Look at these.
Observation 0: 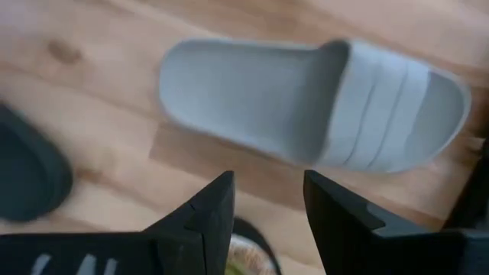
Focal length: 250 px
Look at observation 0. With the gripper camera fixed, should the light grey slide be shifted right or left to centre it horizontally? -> Left
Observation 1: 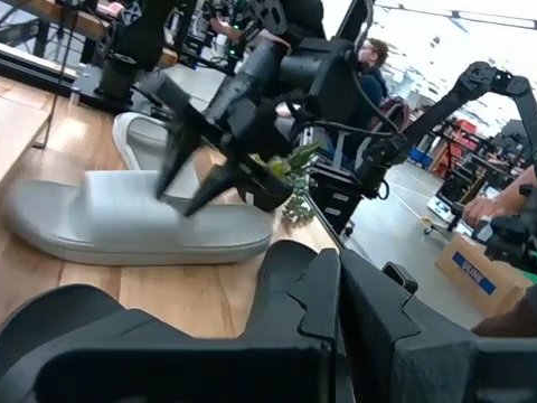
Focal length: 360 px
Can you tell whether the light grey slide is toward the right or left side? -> Left
